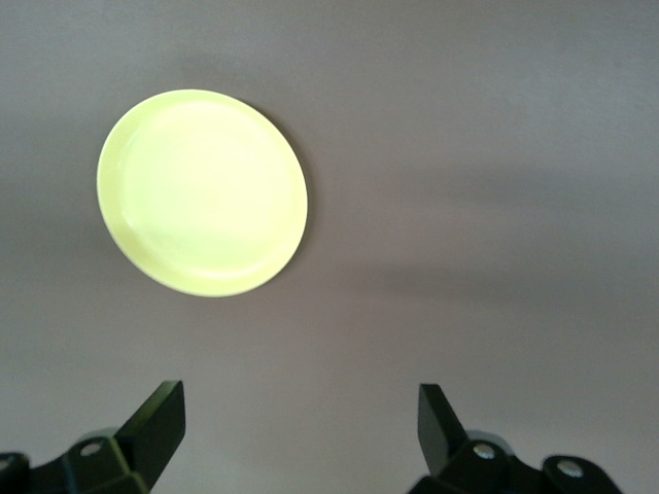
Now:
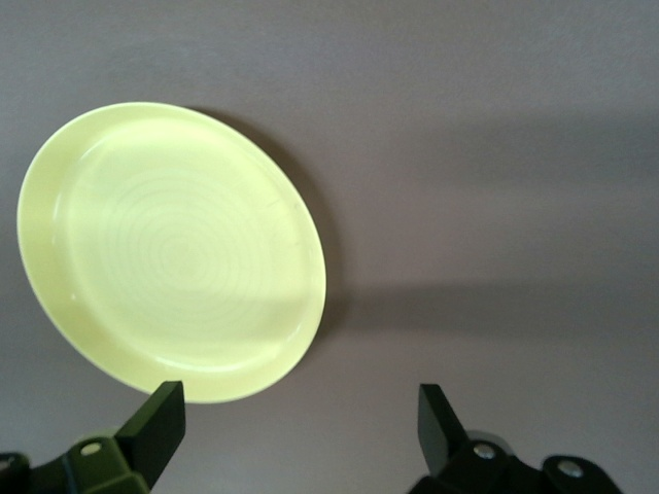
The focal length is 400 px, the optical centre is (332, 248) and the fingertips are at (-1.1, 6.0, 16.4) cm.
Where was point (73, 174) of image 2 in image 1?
[144, 128]
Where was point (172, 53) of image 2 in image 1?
[229, 63]
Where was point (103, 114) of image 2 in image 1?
[180, 94]
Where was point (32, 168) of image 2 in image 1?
[120, 121]
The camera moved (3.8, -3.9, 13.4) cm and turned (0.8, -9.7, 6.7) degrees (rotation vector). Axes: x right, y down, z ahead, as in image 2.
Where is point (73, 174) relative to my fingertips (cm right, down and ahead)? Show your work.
Match in image 1: (144, 128)
Lens distortion: small
With the camera's turn undone = (144, 128) rotated by (-0.8, 9.7, -6.7) degrees = (210, 159)
Shift in x = 210 - 73 = 137 px
Pixels from centre = 210 - 332 = -122 px
Depth = (focal length × move right - pixels from centre × move ahead) / shift = (400 × 3.8 - (-122) × 13.4) / 137 = (1520 - (-1634.8)) / 137 = 3154.8 / 137 = 23.0 cm
Right of the camera ≈ -15.1 cm
Down from the camera ≈ -4.3 cm
Offset = (right, down, depth) - fingertips = (-15.1, -4.3, 23.0) - (-1.1, 6.0, 16.4) = (-14.0, -10.3, 6.6) cm
Is that point where the fingertips would close? no
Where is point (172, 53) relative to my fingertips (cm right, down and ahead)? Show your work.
Match in image 1: (229, 63)
Lens distortion: small
With the camera's turn undone = (229, 63) rotated by (-0.8, 9.7, -6.7) degrees = (280, 84)
Shift in x = 280 - 172 = 108 px
Pixels from centre = 280 - 332 = -52 px
Depth = (focal length × move right - pixels from centre × move ahead) / shift = (400 × 3.8 - (-52) × 13.4) / 108 = (1520 - (-696.8)) / 108 = 2216.8 / 108 = 20.5 cm
Right of the camera ≈ -8.3 cm
Down from the camera ≈ -10.2 cm
Offset = (right, down, depth) - fingertips = (-8.3, -10.2, 20.5) - (-1.1, 6.0, 16.4) = (-7.2, -16.2, 4.1) cm
Is that point where the fingertips would close? no
